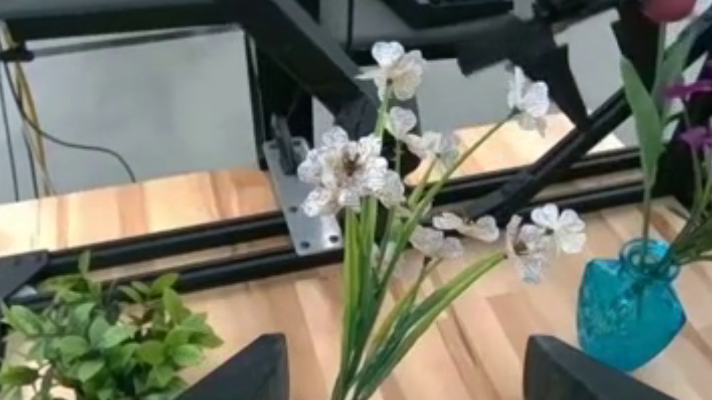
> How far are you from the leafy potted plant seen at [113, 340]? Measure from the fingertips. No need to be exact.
about 0.35 m
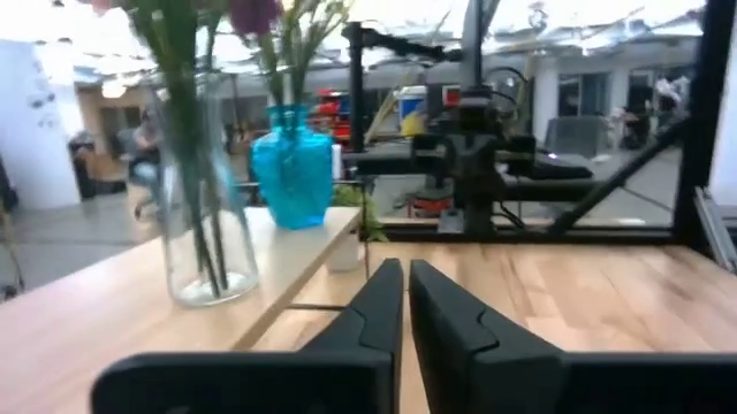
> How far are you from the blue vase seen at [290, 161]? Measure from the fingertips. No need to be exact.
about 0.29 m
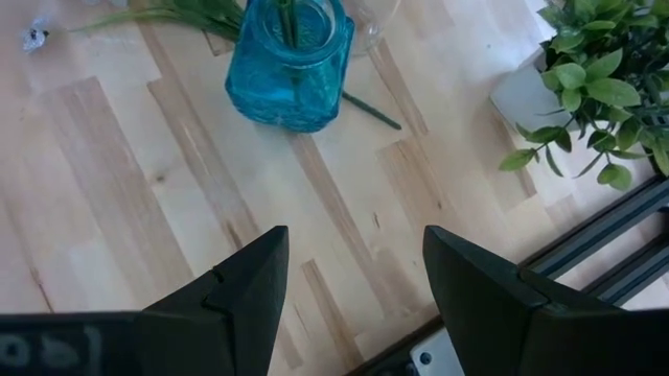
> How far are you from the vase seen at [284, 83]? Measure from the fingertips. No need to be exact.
about 0.12 m
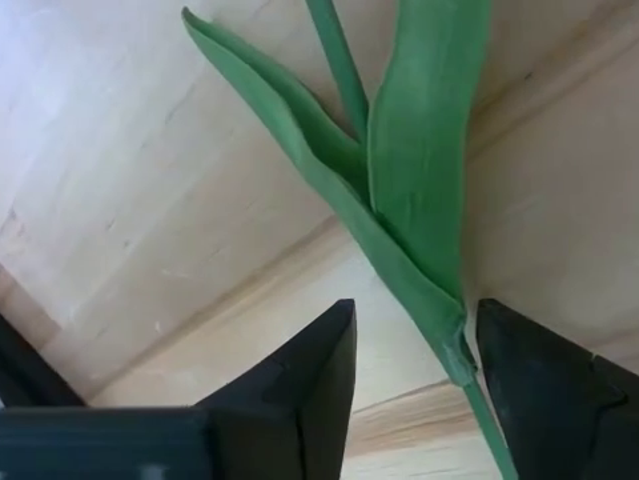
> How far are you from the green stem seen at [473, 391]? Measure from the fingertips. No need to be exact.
about 0.02 m
